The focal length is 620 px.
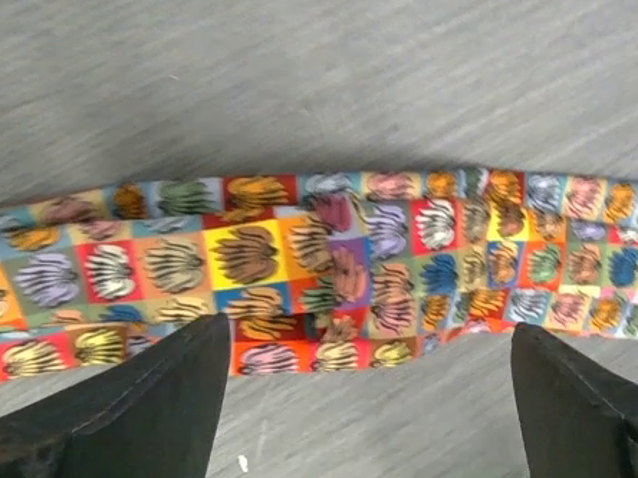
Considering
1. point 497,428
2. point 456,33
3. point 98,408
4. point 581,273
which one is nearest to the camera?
point 98,408

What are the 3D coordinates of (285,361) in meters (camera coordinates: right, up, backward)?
(-0.012, -0.045, -0.227)

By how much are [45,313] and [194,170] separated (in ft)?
0.225

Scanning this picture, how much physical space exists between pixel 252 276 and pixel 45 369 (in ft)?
0.257

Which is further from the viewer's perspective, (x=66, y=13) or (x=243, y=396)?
(x=243, y=396)

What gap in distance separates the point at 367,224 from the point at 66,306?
0.342 ft

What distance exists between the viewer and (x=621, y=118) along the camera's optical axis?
263 millimetres

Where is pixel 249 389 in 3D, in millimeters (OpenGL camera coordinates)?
(-27, -61, -251)

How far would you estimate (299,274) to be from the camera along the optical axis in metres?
0.218

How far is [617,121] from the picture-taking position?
0.861 feet

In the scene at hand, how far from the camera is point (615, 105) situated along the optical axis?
0.853ft

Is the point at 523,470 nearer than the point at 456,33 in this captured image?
No

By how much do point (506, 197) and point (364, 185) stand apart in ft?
0.206

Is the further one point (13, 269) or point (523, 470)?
point (523, 470)

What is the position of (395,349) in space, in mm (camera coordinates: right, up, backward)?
(29, -42, -232)

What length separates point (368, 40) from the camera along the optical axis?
226 mm

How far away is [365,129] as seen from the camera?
235 millimetres

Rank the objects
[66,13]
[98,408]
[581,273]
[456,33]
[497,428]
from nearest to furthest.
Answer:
[98,408] → [66,13] → [456,33] → [581,273] → [497,428]

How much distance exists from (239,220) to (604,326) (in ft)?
0.575

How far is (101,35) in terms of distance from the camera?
0.204 metres

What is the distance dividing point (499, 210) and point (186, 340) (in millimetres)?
153

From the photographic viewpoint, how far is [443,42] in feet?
0.766

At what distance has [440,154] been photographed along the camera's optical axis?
24.5cm
